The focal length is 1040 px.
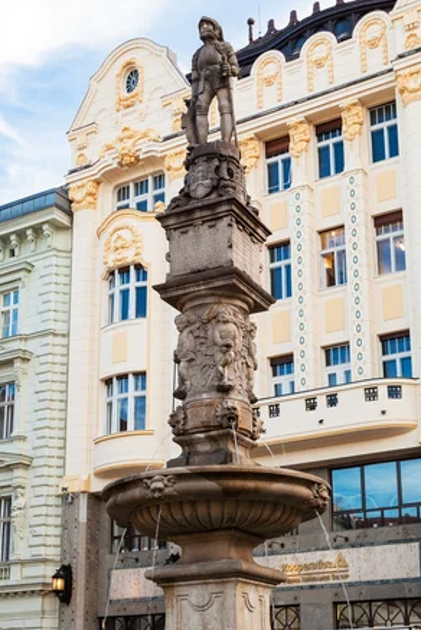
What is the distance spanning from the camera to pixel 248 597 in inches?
475

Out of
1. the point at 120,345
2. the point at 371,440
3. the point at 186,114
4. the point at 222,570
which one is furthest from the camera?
the point at 120,345

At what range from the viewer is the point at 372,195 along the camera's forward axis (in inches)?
1206

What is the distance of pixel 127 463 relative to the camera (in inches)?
1246

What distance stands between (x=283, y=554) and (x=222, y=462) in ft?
55.6

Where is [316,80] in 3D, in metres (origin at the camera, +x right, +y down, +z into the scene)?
(3.28, -7.26, 32.32)

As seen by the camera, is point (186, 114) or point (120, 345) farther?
point (120, 345)

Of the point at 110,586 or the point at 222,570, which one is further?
the point at 110,586

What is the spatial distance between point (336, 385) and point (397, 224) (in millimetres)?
5467

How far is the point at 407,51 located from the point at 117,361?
12967mm

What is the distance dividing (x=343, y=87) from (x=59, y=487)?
50.8ft

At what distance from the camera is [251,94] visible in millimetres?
33703

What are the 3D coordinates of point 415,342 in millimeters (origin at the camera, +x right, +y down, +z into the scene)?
(5542, 739, 28014)

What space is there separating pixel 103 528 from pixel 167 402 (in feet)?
15.2

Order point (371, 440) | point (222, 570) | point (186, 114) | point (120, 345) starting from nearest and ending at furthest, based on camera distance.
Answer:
point (222, 570), point (186, 114), point (371, 440), point (120, 345)

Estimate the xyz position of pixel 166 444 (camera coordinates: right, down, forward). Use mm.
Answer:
(-1328, 3919, 31439)

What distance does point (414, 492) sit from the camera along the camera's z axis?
89.5 ft

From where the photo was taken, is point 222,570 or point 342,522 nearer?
point 222,570

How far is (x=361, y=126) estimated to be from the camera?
102ft

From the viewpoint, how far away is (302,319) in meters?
30.3

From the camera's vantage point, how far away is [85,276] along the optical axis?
1406 inches

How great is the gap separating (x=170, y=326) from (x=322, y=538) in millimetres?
8772

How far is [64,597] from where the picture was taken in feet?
104
